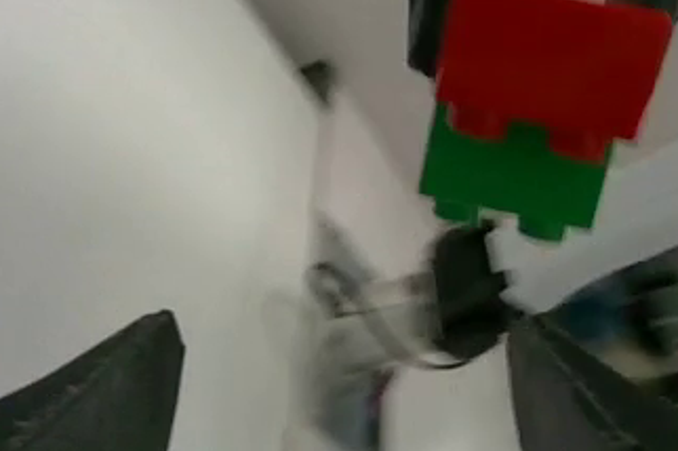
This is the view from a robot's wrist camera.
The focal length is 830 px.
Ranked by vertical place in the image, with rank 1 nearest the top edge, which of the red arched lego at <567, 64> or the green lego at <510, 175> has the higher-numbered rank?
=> the green lego
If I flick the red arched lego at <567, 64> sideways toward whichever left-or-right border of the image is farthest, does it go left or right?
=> left
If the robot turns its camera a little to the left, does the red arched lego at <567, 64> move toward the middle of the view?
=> no
